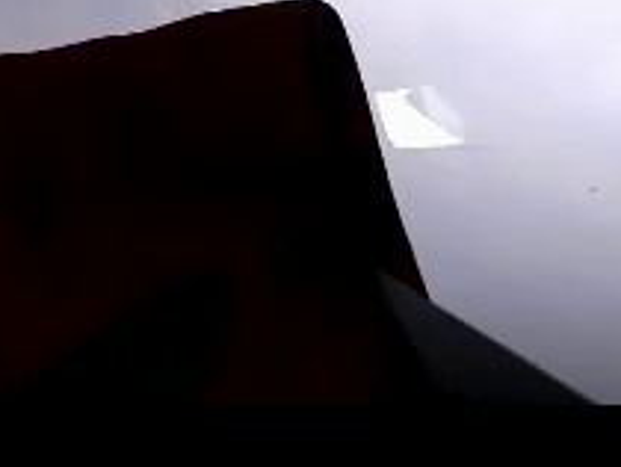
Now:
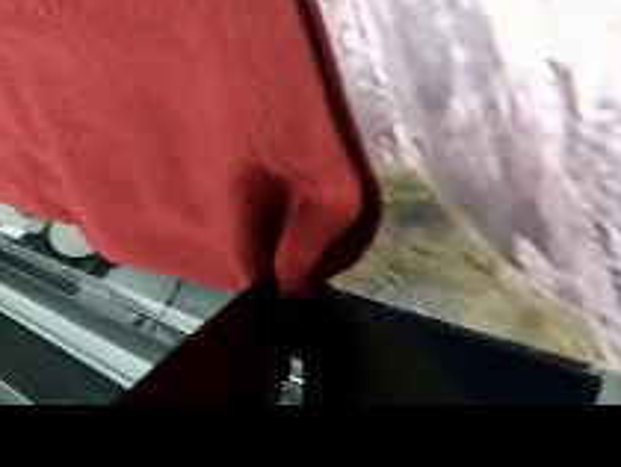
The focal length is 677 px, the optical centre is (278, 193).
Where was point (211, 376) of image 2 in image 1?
on the gripper
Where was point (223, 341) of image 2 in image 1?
on the gripper
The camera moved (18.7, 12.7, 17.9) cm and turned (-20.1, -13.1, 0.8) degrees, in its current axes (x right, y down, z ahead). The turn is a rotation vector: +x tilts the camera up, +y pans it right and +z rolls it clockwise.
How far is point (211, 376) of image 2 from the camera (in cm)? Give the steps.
In image 1: it moves with the camera, so can't triangulate
Estimated depth ≈ 10.6 cm
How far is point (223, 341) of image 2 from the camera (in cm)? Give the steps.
In image 1: it moves with the camera, so can't triangulate
Estimated depth ≈ 12.0 cm
